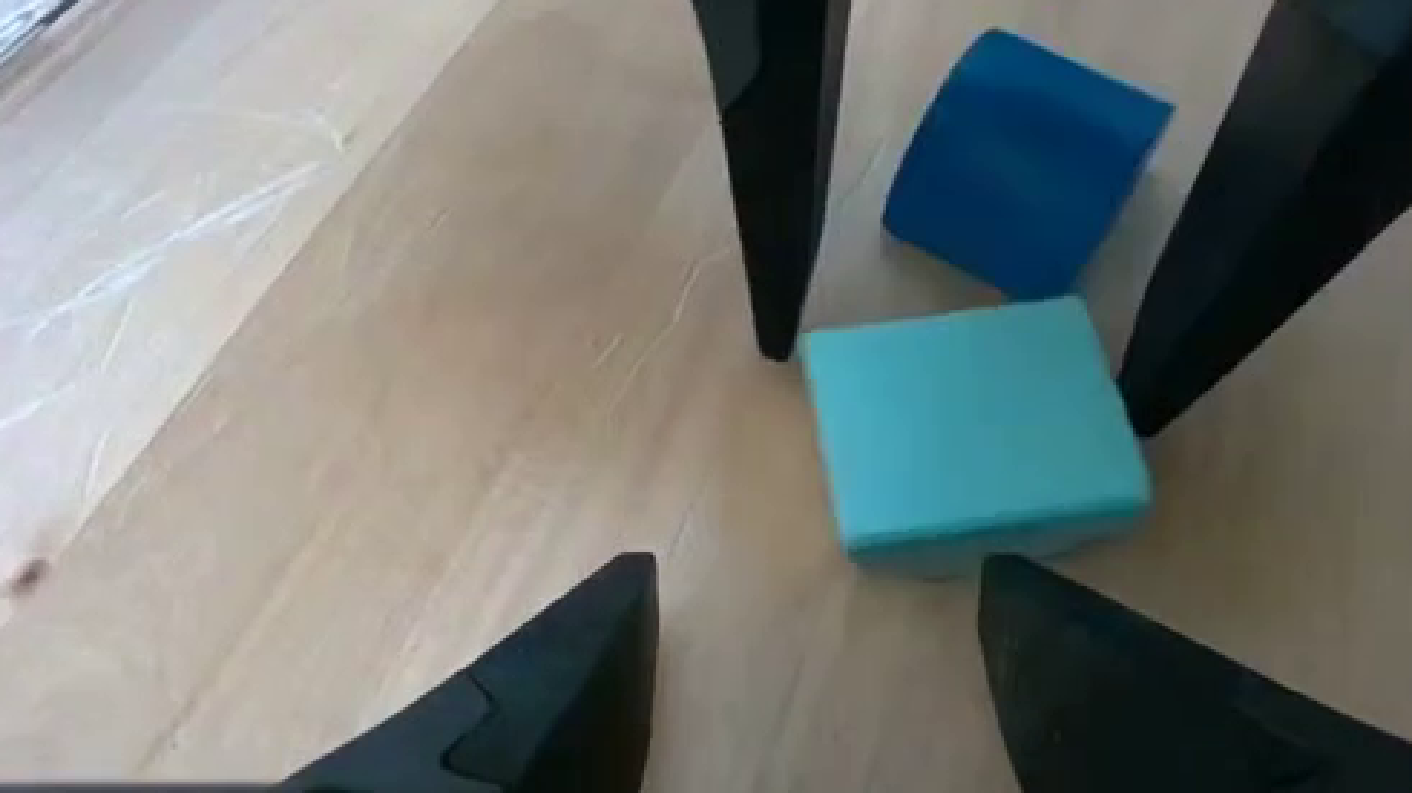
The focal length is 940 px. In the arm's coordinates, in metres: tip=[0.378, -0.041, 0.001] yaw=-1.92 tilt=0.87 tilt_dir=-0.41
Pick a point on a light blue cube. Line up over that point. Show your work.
Light blue cube: at (976, 432)
Spot straight below the gripper: (804, 628)
Offset right in the image ~ 0.019 m
Offset up in the image ~ 0.019 m
Image right, in the arm's axes = (cos(yaw), sin(yaw)) = (cos(-1.92), sin(-1.92)) = (-0.342, -0.940)
Image up, in the arm's axes = (-sin(yaw), cos(yaw)) = (0.940, -0.342)
Move = offset right * image right + offset up * image up = 0.019 * (-0.342, -0.940) + 0.019 * (0.940, -0.342) = (0.011, -0.024) m
Target = tip + move = (0.378, -0.041) + (0.011, -0.024) = (0.389, -0.065) m
Distance to move = sqrt(0.011**2 + (-0.024)**2) = 0.026 m
Lined up before moving (within 0.02 m)? 0.026 >= 0.02, so no
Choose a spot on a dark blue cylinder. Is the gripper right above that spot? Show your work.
Dark blue cylinder: at (1028, 156)
Spot straight below the gripper: (804, 628)
Offset right in the image ~ 0.030 m
Offset up in the image ~ 0.058 m
Image right, in the arm's axes = (cos(yaw), sin(yaw)) = (cos(-1.92), sin(-1.92)) = (-0.342, -0.940)
Image up, in the arm's axes = (-sin(yaw), cos(yaw)) = (0.940, -0.342)
Move = offset right * image right + offset up * image up = 0.030 * (-0.342, -0.940) + 0.058 * (0.940, -0.342) = (0.044, -0.048) m
Target = tip + move = (0.378, -0.041) + (0.044, -0.048) = (0.422, -0.089) m
Distance to move = sqrt(0.044**2 + (-0.048)**2) = 0.065 m
Lined up (within 0.02 m)? 0.065 >= 0.02, so no
